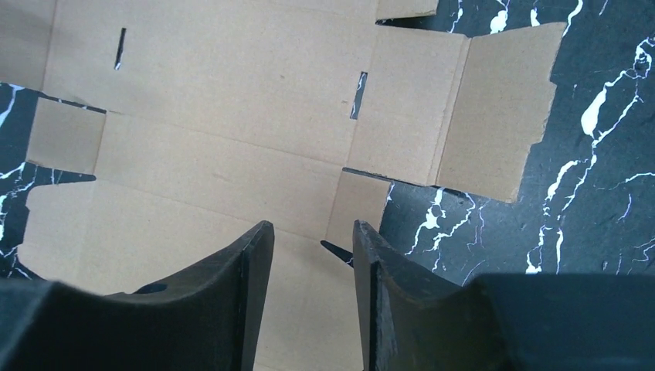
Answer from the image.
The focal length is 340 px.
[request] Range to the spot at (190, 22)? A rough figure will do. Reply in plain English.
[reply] Depth: 0.23 metres.
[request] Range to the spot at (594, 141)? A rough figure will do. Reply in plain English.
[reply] Depth: 0.19 metres.
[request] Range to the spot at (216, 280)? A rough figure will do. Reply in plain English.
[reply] Depth: 0.08 metres.
